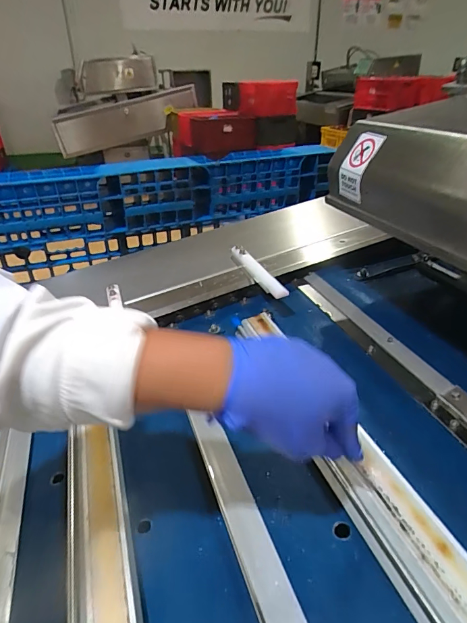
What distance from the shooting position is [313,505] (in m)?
0.35

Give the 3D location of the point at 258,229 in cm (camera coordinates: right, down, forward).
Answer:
(5.2, -17.4, 83.7)

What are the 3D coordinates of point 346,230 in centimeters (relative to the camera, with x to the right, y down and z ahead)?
(21.6, -15.4, 75.1)

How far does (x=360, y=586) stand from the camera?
0.30 metres

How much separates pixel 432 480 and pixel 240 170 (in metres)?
0.95

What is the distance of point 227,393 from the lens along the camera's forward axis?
0.23 metres

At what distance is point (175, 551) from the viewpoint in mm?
343

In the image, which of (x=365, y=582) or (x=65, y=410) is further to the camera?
(x=365, y=582)

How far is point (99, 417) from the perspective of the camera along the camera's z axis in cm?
23.7

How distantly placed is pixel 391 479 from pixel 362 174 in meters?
0.36

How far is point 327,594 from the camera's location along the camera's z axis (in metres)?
0.30

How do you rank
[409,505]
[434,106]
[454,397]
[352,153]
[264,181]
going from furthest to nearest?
[264,181] > [434,106] > [352,153] > [454,397] > [409,505]

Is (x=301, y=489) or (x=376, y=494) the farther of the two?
(x=301, y=489)

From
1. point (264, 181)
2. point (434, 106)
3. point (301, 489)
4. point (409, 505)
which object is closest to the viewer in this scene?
point (409, 505)

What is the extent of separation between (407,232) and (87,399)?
1.289 feet

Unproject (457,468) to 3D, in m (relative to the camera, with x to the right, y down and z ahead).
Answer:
(0.206, 0.144, 0.362)

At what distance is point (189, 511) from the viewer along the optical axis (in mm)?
370

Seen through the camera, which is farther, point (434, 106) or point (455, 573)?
point (434, 106)

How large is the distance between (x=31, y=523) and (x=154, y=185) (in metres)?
0.84

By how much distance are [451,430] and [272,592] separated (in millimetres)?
231

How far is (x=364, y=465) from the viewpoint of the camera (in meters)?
0.35

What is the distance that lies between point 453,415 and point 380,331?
0.482 feet

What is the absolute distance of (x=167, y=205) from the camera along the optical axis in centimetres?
109.5
